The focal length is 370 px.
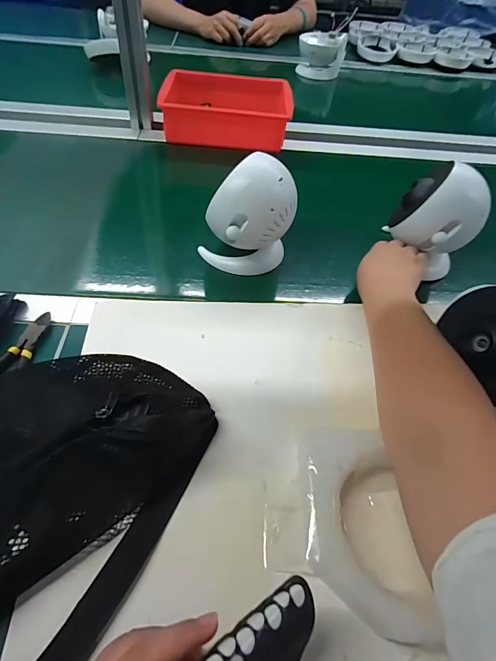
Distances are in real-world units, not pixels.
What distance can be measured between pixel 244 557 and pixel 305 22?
4.812 feet

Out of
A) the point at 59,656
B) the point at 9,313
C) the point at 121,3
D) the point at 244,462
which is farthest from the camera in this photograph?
the point at 121,3

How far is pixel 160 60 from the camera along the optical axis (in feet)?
3.24

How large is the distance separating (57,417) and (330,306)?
0.32 m

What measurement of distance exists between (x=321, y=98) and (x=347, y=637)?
113.4 centimetres

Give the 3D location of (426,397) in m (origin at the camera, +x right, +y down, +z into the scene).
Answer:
(0.130, 0.048, 0.276)

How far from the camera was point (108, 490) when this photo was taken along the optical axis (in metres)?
0.29

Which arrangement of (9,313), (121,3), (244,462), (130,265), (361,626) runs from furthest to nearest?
(121,3), (130,265), (9,313), (244,462), (361,626)

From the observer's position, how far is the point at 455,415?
255 mm

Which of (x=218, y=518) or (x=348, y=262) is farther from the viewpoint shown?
(x=348, y=262)

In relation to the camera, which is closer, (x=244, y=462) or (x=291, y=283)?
(x=244, y=462)

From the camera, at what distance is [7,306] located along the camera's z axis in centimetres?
38.8

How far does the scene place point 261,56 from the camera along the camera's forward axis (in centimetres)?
106.0

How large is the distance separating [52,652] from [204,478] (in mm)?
143

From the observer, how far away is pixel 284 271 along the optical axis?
495 mm

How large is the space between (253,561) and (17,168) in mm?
700

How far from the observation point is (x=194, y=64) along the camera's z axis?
1.02 meters

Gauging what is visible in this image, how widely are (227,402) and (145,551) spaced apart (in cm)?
13.7

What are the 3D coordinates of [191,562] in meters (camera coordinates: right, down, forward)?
(-0.043, 0.175, 0.291)

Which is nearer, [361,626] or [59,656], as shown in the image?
[59,656]

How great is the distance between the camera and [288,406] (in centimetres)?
36.7

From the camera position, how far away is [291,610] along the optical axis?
0.22 meters

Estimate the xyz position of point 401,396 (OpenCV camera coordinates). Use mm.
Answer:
(118, 50, 290)
